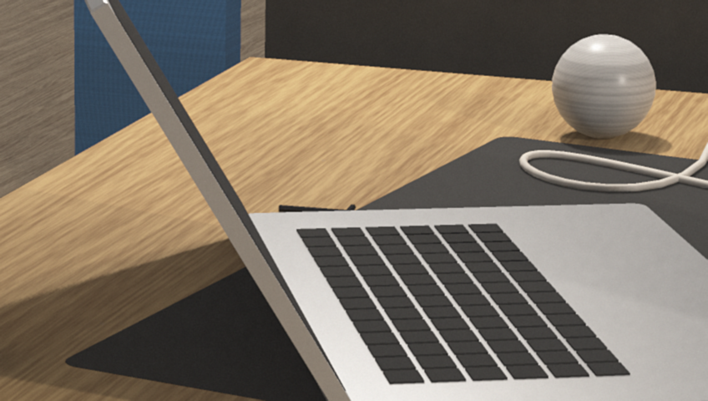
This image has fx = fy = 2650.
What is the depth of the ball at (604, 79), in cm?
169.8
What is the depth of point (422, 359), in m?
1.21
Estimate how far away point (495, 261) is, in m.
1.38
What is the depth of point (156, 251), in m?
1.43
